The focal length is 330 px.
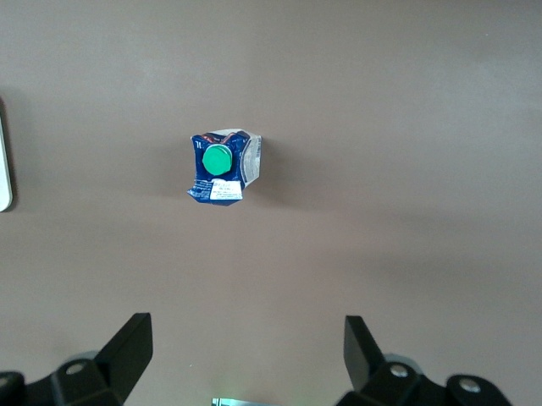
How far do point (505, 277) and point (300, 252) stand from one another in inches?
14.60

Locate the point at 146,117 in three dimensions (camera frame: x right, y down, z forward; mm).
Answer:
(-211, -145, 547)

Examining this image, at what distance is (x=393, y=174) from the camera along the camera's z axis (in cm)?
55.0

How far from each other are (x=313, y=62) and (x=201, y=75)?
0.18m

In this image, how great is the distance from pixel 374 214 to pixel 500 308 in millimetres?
301

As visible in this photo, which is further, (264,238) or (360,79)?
(264,238)

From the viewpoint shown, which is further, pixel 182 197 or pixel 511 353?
pixel 511 353

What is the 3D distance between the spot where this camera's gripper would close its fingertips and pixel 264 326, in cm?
49.9

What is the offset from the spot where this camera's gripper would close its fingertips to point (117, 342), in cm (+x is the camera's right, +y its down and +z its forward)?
(-4.8, -0.7, -4.1)

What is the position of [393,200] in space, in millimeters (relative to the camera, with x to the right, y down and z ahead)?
(206, -7, 560)

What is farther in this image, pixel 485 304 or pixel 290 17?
pixel 485 304

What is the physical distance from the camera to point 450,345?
621 mm

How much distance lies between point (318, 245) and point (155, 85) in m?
0.39

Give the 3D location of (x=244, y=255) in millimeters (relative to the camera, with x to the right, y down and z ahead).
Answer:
(-52, 92, 597)

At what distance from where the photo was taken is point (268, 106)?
53.3 cm

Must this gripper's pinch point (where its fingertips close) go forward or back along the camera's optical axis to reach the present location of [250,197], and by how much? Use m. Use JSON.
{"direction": "forward", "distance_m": 0.407}

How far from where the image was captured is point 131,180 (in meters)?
0.57

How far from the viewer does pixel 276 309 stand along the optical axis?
62.0 cm

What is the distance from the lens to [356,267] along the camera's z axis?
59.2cm

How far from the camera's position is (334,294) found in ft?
1.99

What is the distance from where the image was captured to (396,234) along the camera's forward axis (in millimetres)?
574

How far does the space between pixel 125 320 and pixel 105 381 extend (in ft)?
1.99

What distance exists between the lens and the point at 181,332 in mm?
642

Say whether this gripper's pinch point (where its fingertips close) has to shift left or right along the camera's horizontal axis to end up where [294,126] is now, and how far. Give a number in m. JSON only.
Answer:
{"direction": "right", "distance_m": 0.045}

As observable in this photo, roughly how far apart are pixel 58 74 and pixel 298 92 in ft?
1.30
